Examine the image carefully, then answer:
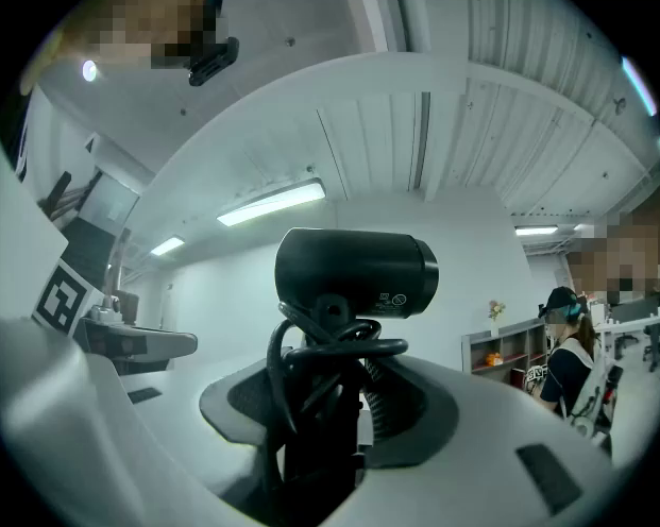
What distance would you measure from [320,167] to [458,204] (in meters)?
1.505

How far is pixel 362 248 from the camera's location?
11.4 cm

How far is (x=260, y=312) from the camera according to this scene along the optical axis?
166.3cm

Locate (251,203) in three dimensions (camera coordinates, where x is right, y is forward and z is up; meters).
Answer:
(-0.712, 1.326, 0.547)

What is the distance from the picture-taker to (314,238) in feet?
0.401

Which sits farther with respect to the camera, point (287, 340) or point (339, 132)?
point (287, 340)

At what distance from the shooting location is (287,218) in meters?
2.036

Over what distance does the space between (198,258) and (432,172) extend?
3.625m

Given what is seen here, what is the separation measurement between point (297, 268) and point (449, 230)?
176.3cm

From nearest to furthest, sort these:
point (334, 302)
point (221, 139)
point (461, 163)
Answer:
point (334, 302)
point (221, 139)
point (461, 163)

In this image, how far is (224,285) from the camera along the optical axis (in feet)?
6.516

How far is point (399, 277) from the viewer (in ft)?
0.353

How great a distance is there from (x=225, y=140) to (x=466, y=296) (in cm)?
244.7

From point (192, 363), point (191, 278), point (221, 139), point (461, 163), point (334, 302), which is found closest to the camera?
point (334, 302)

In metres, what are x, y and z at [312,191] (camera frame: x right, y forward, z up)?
(-0.139, 1.248, 0.588)

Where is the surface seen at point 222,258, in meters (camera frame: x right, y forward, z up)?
(-1.642, 2.193, 0.079)

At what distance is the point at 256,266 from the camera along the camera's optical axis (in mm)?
1912

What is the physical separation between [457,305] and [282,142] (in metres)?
2.017

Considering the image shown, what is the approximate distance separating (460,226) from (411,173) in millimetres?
740

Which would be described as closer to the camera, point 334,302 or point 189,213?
point 334,302

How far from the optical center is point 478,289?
1.099 meters

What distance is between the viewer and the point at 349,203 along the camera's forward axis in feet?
5.969

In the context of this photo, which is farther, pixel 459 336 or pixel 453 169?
pixel 453 169
